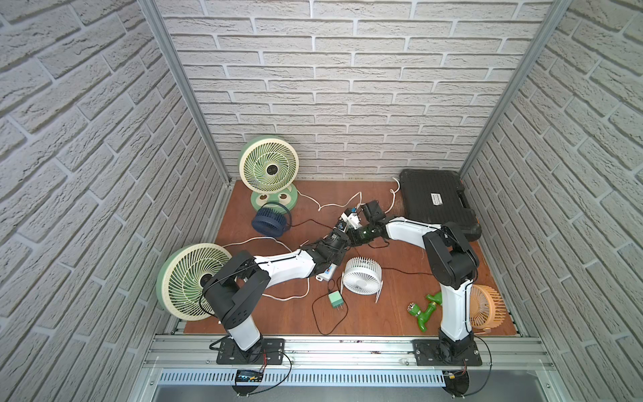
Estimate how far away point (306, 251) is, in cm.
65.5
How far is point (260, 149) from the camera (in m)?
0.88
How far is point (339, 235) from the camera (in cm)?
71.3
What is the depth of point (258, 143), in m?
0.87
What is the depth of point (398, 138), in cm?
108.0
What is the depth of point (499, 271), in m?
0.97
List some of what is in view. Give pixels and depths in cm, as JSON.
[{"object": "green usb charger", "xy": [336, 295], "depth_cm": 85.0}, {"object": "black usb cable", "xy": [328, 294], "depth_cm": 85.0}, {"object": "green plastic toy", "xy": [436, 299], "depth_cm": 84.8}, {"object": "white power strip cable", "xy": [393, 192], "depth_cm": 112.8}, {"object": "small navy blue fan", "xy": [266, 222], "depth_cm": 92.2}, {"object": "orange small fan", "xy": [488, 309], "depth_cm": 71.7}]
